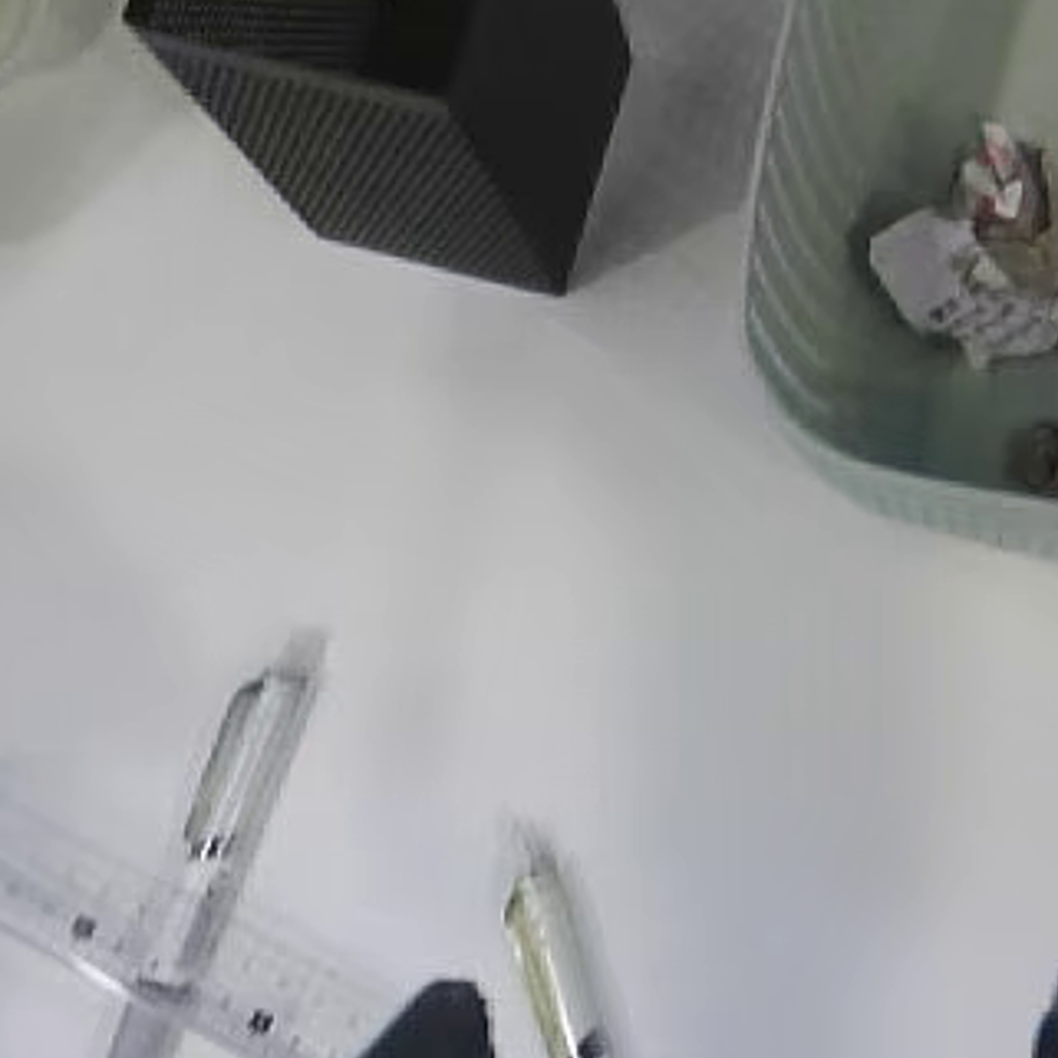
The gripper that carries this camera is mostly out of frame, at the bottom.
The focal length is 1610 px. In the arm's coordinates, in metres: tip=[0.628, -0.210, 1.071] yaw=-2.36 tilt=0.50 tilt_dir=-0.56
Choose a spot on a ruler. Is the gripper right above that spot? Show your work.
Ruler: pixel (298, 1016)
Going straight down, the gripper lands at: (872, 844)
Gap right in the picture ≈ -0.143 m
Gap up in the picture ≈ -0.042 m
Picture right, in the arm's axes = (cos(yaw), sin(yaw)) = (cos(-2.36), sin(-2.36)) = (-0.710, -0.704)
Picture up, in the arm's axes = (-sin(yaw), cos(yaw)) = (0.704, -0.710)
Move = gap right × picture right + gap up × picture up = -0.143 × (-0.710, -0.704) + (-0.042) × (0.704, -0.710) = (0.072, 0.130) m
Target = tip + move = (0.628, -0.210) + (0.072, 0.130) = (0.700, -0.080) m
Distance to move = √(0.072² + 0.130²) = 0.149 m
Lined up (within 0.02 m)? 0.149 ≥ 0.02, so no
